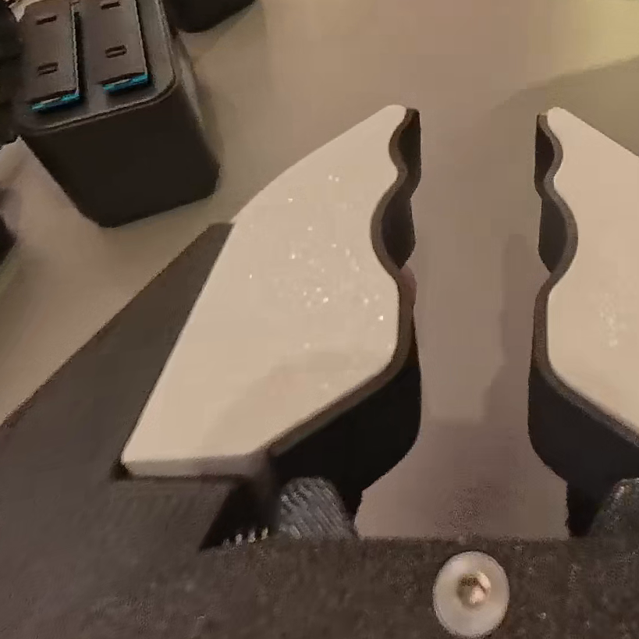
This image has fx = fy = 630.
In the real scene, the spot at column 530, row 397 and the spot at column 562, row 529 are separated by 10.3 cm, point to point.
Out of the spot at column 381, row 261 and the spot at column 562, row 529, the one further from the camera is the spot at column 562, row 529.
The actual distance between the spot at column 284, row 266 and the spot at column 381, row 261 is close to 1.3 cm.
In camera coordinates, the spot at column 585, row 393 has a depth of 6.8 cm.
